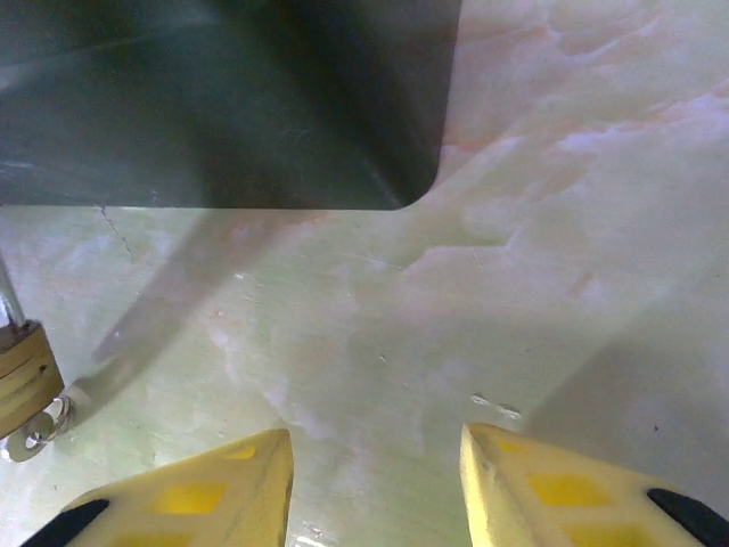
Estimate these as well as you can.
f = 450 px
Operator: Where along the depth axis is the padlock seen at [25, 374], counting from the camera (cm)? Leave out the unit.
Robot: 12.7
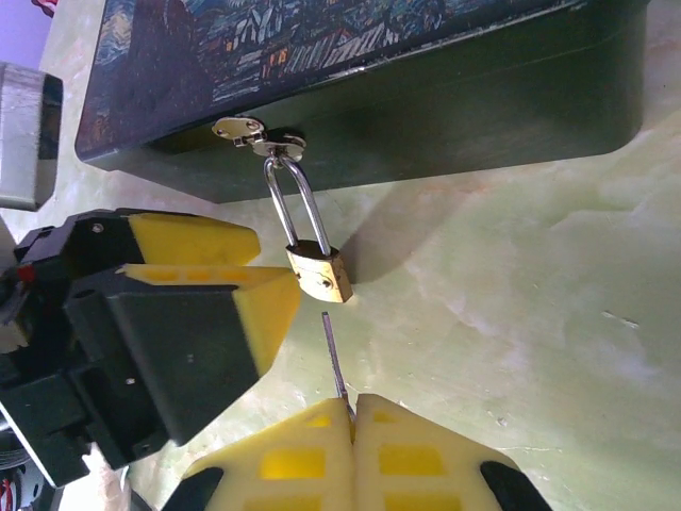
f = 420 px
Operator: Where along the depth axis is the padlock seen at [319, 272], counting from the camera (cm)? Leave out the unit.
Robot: 18.9
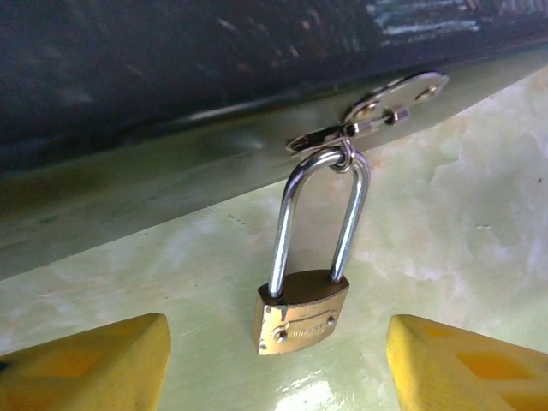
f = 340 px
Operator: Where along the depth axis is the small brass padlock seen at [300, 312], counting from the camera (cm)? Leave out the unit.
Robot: 10.2
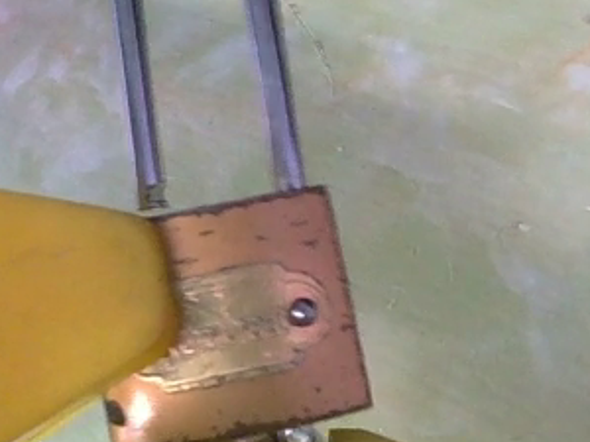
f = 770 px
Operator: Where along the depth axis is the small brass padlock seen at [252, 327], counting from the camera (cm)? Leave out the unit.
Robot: 8.4
